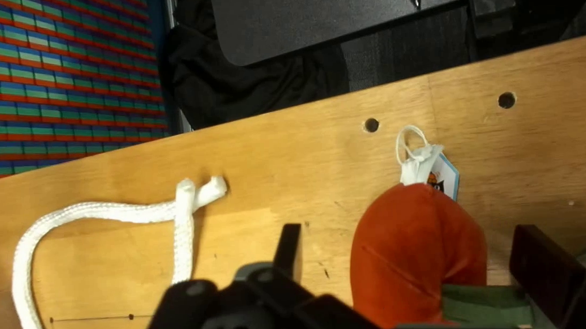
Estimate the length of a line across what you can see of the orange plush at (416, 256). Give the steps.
Real size: about 6.5 cm
Edges: (350, 256), (487, 256)
Size in the image = 487 - 350 = 137 px
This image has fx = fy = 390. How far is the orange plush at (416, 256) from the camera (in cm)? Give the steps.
Distance from the camera = focal length * real size / size in the image = 390 * 6.5 / 137 = 18.5 cm
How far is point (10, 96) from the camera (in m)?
0.848
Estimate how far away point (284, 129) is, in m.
0.279
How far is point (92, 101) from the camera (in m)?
1.028
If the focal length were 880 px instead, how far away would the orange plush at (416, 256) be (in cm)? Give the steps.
Distance from the camera = focal length * real size / size in the image = 880 * 6.5 / 137 = 41.8 cm
